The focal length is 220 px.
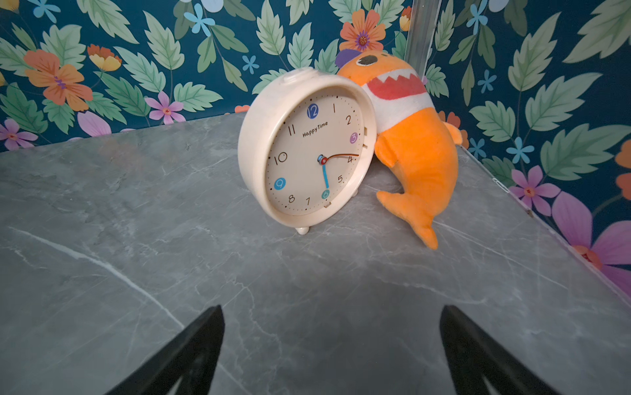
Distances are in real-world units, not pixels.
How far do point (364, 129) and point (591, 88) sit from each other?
22.0 cm

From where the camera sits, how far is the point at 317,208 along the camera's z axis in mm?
219

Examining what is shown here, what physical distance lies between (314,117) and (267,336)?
0.156 meters

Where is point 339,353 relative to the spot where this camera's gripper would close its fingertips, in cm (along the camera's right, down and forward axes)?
(0.8, 5.6, 6.0)

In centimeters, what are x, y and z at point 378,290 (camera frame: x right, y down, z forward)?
(3.9, 7.7, 18.1)

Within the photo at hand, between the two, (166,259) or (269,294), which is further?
(166,259)

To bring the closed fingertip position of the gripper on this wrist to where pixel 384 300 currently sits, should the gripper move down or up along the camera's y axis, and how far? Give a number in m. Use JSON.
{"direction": "down", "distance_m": 0.031}

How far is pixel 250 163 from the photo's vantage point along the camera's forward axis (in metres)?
0.151

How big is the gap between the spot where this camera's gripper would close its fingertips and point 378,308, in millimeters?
94

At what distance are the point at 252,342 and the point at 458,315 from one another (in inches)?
5.65

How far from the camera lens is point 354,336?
16.0 cm

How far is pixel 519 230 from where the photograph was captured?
0.690ft

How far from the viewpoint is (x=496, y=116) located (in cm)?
31.2

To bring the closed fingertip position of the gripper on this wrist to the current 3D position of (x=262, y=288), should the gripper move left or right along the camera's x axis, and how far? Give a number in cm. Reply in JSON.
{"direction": "left", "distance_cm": 5.6}

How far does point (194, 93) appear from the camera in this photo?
1.302ft

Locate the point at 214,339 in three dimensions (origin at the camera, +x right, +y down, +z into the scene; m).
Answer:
(-0.046, 0.055, 0.087)

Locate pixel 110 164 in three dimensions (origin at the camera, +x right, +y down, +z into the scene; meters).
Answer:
(-0.313, -0.034, 0.314)

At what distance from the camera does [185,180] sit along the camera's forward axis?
0.282 metres

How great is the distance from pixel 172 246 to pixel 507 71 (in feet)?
1.431

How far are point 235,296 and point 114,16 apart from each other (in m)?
0.410

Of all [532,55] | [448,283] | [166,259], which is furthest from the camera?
[532,55]

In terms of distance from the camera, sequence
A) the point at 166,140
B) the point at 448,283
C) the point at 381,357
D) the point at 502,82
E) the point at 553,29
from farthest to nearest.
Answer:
the point at 166,140 > the point at 502,82 > the point at 553,29 > the point at 448,283 > the point at 381,357

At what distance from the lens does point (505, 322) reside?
16.2 centimetres

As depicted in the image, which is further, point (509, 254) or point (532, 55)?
point (532, 55)

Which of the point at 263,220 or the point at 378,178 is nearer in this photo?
the point at 263,220

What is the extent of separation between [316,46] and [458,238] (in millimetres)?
369

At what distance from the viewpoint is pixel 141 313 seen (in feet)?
0.584
